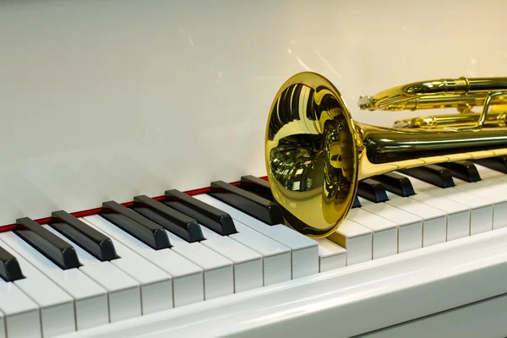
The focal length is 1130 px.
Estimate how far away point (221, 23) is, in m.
0.932
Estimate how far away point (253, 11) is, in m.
0.943
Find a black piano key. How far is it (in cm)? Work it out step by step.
Pixel: (248, 203)
Edges: (211, 186), (284, 220)
Span in the image = √((284 - 211)² + (220 - 186)²) = 81 px
True span ≈ 6.3 cm
Distance from the camera = focal length × true span / span in the image = 1130 × 6.3 / 81 = 87.9 cm
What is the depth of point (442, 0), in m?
1.040
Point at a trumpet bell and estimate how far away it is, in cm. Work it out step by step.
Pixel: (311, 155)
Edges: (304, 72), (318, 236)
Span in the image = √((318 - 304)² + (236 - 72)²) = 165 px
True span ≈ 12.6 cm
Distance from the camera = focal length × true span / span in the image = 1130 × 12.6 / 165 = 86.3 cm
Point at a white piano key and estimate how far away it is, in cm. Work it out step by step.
Pixel: (280, 235)
Edges: (200, 194), (318, 263)
Span in the image = √((318 - 200)² + (263 - 194)²) = 137 px
True span ≈ 9.7 cm
Distance from the camera = focal length × true span / span in the image = 1130 × 9.7 / 137 = 80.0 cm
